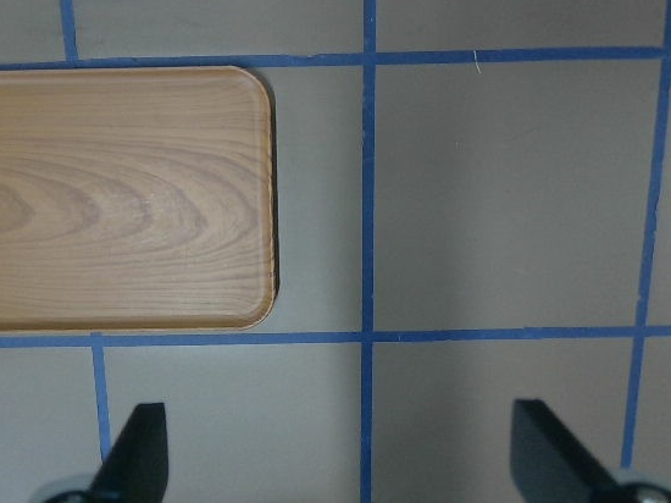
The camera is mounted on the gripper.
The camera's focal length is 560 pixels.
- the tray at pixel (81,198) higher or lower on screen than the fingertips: Higher.
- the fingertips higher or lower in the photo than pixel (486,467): Higher.
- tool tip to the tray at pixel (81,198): 381 millimetres.
